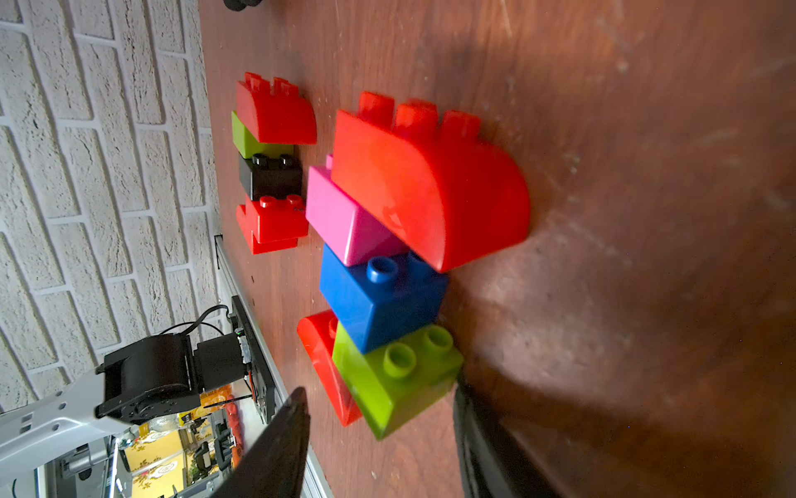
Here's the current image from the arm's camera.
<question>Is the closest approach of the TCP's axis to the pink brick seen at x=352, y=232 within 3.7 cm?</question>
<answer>No.</answer>
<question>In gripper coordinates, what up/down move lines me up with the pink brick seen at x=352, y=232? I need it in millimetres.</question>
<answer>The up/down move of the end effector in its own frame that lines it up with the pink brick seen at x=352, y=232 is 54 mm up.</answer>
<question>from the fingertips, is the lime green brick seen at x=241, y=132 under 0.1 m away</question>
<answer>No.</answer>
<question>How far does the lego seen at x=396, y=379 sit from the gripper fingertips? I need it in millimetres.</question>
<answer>Close to 20 mm.</answer>
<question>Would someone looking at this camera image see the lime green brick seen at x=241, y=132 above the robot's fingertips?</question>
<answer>Yes.</answer>
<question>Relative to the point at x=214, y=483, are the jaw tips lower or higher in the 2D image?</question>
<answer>In the 2D image, the jaw tips appear higher than the point at x=214, y=483.</answer>
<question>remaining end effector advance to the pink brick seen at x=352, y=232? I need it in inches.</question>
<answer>0.5 in from the fingertips.</answer>
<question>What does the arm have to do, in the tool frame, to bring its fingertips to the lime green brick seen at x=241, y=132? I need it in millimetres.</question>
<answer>Move 86 mm left, 69 mm up and 113 mm forward.</answer>
